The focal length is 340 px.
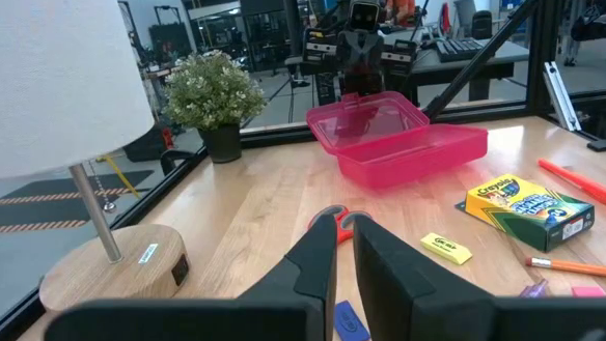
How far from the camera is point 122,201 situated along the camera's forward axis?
9.423 ft

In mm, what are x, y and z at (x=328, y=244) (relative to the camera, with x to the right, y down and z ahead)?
(6, 18, 84)

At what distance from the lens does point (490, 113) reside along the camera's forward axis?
2.256 ft

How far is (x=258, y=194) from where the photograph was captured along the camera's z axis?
21.52 inches

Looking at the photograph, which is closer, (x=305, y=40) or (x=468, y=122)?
(x=305, y=40)

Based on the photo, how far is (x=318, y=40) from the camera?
55.1 centimetres

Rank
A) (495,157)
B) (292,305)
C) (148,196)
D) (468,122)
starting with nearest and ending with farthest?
(292,305)
(495,157)
(148,196)
(468,122)

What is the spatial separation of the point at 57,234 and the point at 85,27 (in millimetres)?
2948

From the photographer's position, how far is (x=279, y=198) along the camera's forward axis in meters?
0.519

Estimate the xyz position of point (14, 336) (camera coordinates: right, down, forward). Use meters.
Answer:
(-0.281, 0.161, 0.333)

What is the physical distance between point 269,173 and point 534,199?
0.412 metres

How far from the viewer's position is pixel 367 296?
8.7 centimetres

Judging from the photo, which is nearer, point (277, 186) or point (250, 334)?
point (250, 334)

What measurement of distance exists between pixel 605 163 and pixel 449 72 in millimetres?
648

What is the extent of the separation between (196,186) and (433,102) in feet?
1.667

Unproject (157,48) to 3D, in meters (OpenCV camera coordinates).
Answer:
(-1.929, -1.622, 4.505)

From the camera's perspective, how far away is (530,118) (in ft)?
2.173

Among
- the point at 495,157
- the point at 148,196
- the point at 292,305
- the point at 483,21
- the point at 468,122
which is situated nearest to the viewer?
the point at 292,305

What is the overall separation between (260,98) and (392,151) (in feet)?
0.939

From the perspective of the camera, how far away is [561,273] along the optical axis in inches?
11.36

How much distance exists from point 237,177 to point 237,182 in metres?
0.028

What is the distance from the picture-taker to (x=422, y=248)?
35.4cm

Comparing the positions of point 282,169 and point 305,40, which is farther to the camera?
point 282,169
